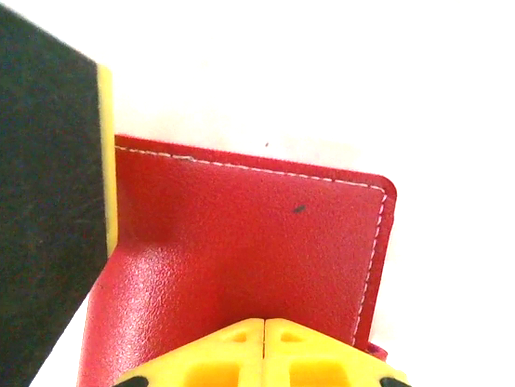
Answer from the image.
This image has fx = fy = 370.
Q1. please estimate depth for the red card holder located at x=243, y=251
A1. 0.095 meters

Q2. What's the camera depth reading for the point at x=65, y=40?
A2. 0.099 meters

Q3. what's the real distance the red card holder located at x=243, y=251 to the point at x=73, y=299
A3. 0.043 meters

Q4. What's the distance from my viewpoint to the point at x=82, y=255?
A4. 0.063 meters

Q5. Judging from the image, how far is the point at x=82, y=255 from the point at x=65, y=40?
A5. 0.066 meters

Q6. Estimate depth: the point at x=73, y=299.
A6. 0.063 meters

